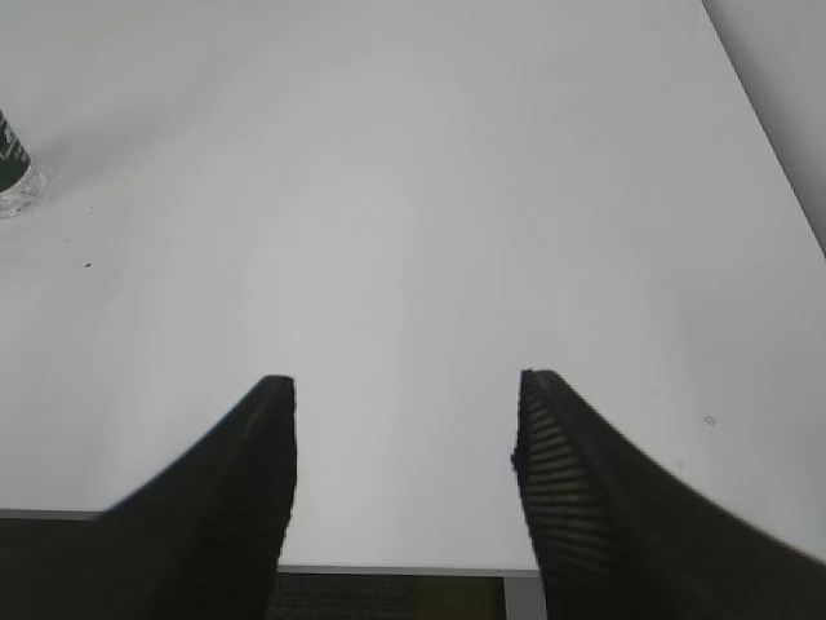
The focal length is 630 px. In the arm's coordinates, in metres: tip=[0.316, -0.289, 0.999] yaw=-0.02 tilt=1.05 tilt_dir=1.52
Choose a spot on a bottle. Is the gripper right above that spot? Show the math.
Bottle: pixel (21, 181)
Spot straight below the gripper: (379, 618)
Error right in the image ≈ -0.242 m
Error up in the image ≈ 0.258 m
Image right, in the arm's axes = (cos(yaw), sin(yaw)) = (cos(-0.02), sin(-0.02)) = (1.000, -0.020)
Image up, in the arm's axes = (-sin(yaw), cos(yaw)) = (0.020, 1.000)
Move = error right * image right + error up * image up = -0.242 * (1.000, -0.020) + 0.258 * (0.020, 1.000) = (-0.237, 0.263) m
New position = tip + move = (0.316, -0.289) + (-0.237, 0.263) = (0.079, -0.026) m
Length of the move = sqrt((-0.237)^2 + 0.263^2) = 0.354 m
Lined up (within 0.02 m)? 0.354 >= 0.02, so no
